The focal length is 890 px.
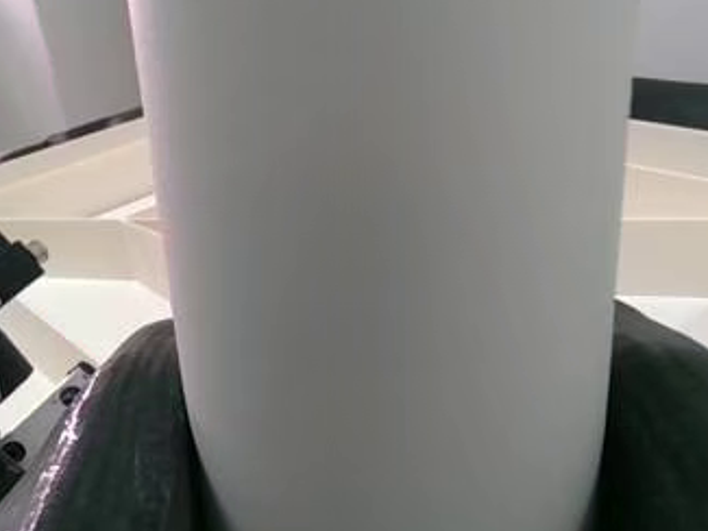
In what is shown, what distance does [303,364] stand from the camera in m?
0.061

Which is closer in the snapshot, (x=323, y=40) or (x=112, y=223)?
(x=323, y=40)

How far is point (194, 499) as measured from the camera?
70mm

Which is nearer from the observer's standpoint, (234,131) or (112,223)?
(234,131)

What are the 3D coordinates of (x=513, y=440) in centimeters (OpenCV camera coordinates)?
(1.1, 1.2, 6.3)

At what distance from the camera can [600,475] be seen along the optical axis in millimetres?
72

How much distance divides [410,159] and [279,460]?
0.078 feet

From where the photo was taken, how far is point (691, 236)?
1.084ft

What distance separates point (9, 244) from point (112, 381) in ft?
0.308

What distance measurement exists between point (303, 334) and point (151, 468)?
0.016 meters

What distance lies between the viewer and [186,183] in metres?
0.062

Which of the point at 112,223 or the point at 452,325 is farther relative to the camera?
the point at 112,223

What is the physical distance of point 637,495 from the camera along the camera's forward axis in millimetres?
67

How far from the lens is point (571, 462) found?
6.7 cm

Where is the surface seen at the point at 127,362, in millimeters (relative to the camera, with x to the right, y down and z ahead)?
(-19, 8, 73)

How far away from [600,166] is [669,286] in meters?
0.278

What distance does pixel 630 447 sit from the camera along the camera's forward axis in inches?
2.70

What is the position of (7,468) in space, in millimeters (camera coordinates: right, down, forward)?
(-71, 42, 175)

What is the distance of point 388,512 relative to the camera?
0.207ft

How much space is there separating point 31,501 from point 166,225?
0.022 meters
